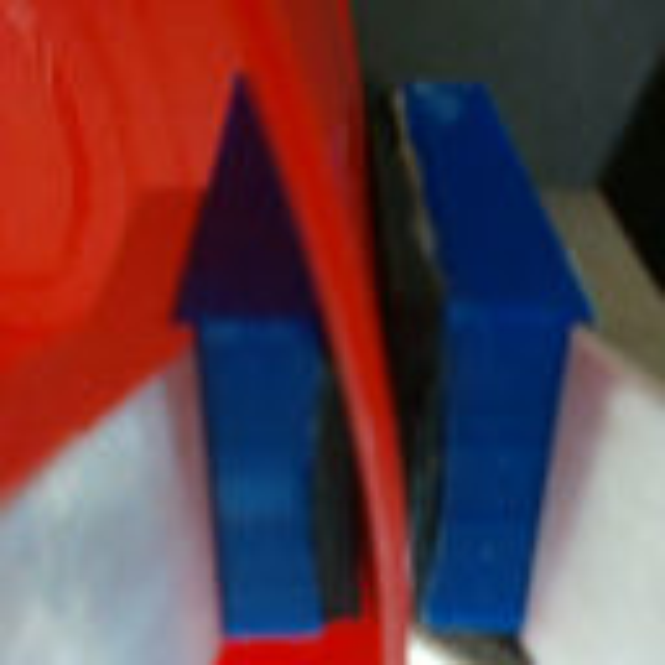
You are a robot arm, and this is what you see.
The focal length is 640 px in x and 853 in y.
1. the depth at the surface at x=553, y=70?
11.2 inches
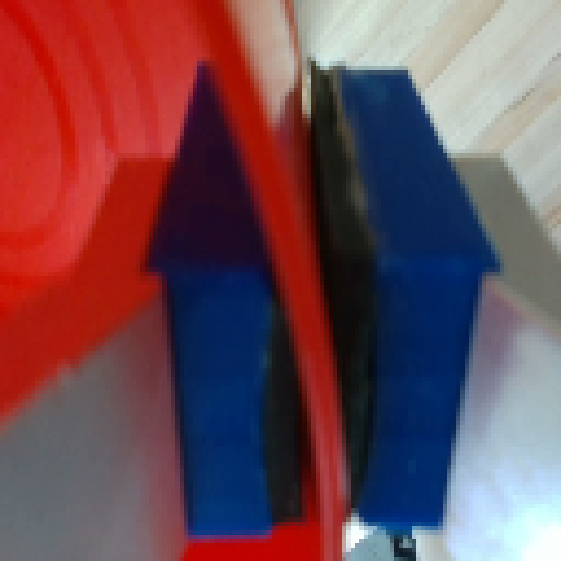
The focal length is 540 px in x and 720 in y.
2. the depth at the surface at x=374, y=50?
21.7 inches
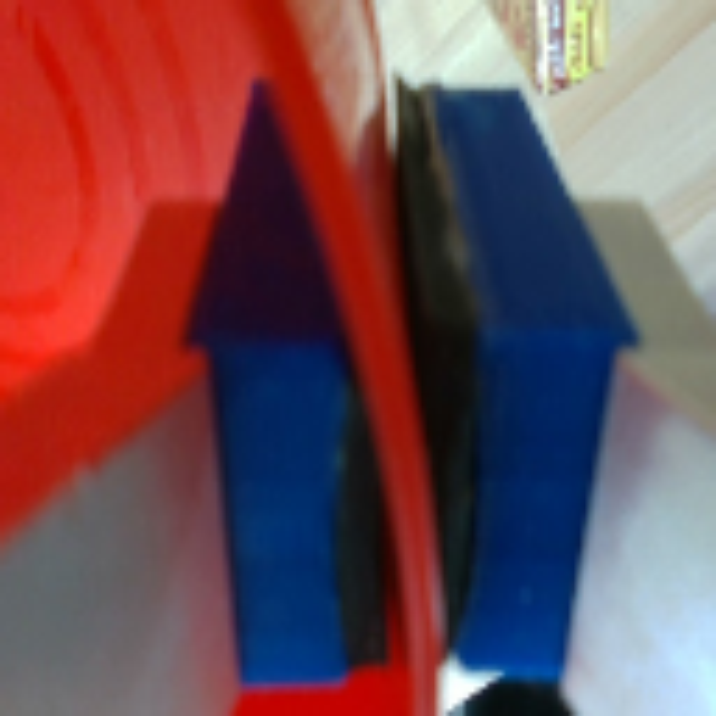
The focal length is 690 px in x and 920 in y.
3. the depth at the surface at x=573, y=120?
19.0 inches
